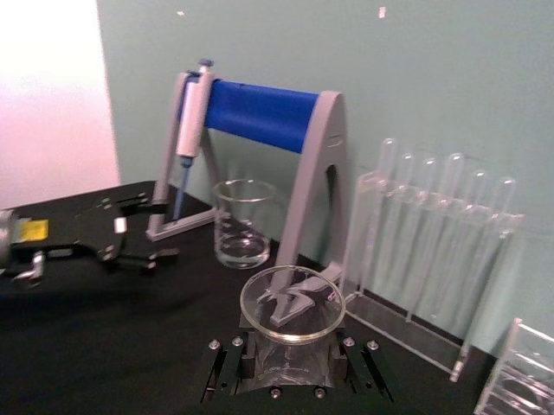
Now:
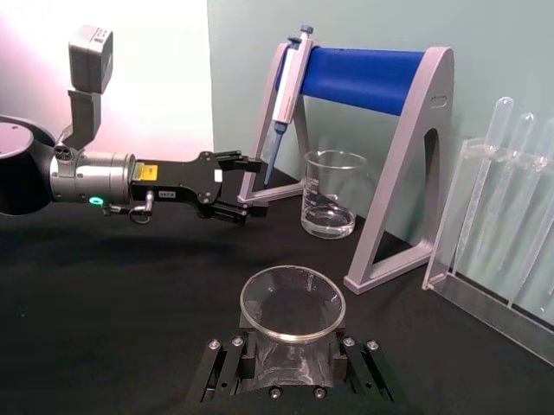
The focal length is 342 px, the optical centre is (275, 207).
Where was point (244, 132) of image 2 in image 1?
[151, 154]
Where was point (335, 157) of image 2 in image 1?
[245, 188]
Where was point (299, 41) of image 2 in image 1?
[198, 74]
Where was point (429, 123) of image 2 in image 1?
[328, 159]
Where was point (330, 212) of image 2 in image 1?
[244, 240]
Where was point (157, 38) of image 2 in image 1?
[39, 54]
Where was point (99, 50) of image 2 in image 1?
out of view
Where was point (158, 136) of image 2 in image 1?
[50, 162]
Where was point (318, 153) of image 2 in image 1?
[228, 183]
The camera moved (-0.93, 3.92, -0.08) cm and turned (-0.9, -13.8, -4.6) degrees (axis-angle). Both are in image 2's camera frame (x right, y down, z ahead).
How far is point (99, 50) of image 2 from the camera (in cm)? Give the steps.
In image 1: out of view, so can't triangulate
Estimated depth ≈ 25.7 cm
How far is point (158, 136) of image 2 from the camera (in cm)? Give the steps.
In image 1: (50, 162)
Lens distortion: small
Without the rotation = (50, 162) rotated by (0.9, 13.8, 4.6) degrees = (157, 149)
Disparity in y = 149 - 136 = 13 px
Pixels from centre = 149 - 207 = -58 px
Depth = (focal length * move down - pixels from centre * move ahead) / disparity = (342 * 3.92 - (-58) * (-0.08)) / 13 = (1340.64 - 4.64) / 13 = 1336 / 13 = 102.8 cm
